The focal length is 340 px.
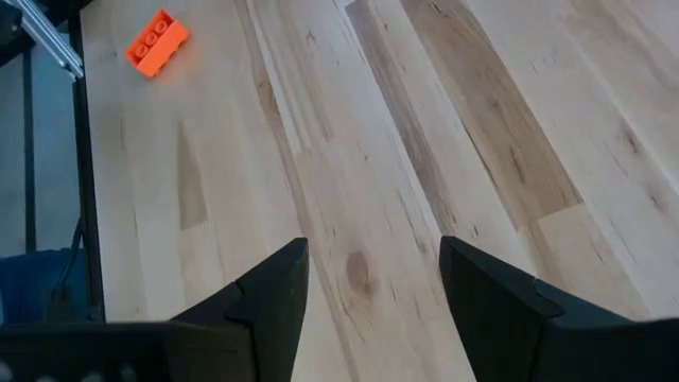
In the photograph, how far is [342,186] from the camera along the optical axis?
0.267 metres

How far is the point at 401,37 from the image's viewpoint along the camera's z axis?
0.909 ft

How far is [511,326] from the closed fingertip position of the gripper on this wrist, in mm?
48

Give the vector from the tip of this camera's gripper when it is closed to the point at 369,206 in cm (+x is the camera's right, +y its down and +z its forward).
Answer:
(0.7, -0.8, 14.7)

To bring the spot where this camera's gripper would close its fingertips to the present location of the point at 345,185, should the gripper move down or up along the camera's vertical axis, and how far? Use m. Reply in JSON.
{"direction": "up", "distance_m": 0.024}

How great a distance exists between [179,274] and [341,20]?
264 millimetres

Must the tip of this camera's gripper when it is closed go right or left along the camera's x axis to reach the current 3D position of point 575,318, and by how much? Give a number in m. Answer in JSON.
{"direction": "right", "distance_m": 0.028}

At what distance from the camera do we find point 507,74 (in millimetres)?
242

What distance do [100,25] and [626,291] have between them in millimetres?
579

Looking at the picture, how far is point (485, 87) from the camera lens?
9.68 inches

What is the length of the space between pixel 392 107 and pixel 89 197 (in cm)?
32.9

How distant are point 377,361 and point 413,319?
38mm

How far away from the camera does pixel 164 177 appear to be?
0.331 metres

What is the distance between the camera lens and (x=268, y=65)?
0.318 metres

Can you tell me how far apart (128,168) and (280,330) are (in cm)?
35.0

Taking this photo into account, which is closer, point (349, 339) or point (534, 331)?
point (534, 331)

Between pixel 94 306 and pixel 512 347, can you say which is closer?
pixel 512 347

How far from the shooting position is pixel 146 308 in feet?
1.000

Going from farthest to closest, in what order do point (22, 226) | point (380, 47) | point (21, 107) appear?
point (21, 107)
point (22, 226)
point (380, 47)

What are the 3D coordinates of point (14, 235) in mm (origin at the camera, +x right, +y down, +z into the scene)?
(-1349, 174, 1382)

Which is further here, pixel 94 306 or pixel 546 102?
pixel 94 306

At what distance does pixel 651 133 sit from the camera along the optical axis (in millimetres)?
206

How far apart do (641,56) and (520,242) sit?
141 millimetres

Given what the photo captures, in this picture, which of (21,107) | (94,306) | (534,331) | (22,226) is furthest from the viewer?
(21,107)

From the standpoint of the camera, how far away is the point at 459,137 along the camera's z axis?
0.244m

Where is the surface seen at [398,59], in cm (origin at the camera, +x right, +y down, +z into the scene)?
(4.1, -10.5, 27.4)

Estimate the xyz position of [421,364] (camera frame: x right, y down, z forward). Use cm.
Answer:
(4.9, 11.2, 22.2)
